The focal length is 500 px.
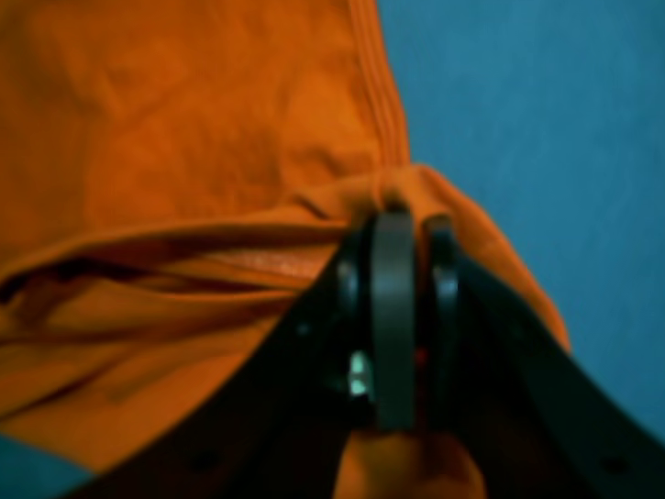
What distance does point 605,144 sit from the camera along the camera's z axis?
128 millimetres

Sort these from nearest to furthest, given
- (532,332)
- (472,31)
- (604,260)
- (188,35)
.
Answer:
1. (532,332)
2. (604,260)
3. (472,31)
4. (188,35)

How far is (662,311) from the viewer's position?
11.6 centimetres

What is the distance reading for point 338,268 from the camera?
9.5 cm

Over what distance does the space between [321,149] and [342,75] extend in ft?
0.087

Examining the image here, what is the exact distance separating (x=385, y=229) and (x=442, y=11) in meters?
0.095

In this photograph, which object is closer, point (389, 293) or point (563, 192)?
point (389, 293)

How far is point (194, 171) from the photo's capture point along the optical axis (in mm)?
176

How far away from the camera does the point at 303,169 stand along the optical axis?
154 millimetres

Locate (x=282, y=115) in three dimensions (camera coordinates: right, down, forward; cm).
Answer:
(-1.5, -4.2, 16.4)

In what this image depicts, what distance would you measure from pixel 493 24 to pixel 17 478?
229 mm

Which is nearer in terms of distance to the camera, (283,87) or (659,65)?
(659,65)

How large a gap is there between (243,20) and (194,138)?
4.3cm

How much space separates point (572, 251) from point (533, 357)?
0.069m

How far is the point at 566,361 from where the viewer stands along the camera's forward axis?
70 millimetres

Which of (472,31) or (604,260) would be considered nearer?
(604,260)

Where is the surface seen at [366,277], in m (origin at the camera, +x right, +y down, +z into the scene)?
(0.007, 0.006, 0.098)

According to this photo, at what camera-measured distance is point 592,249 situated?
12.6cm

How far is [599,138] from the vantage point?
5.10 inches

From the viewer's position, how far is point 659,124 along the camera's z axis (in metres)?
0.122

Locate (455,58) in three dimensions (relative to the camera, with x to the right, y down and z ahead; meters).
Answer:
(0.039, -0.059, 0.155)

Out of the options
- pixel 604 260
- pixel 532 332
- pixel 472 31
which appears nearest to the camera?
pixel 532 332

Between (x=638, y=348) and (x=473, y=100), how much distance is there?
85mm
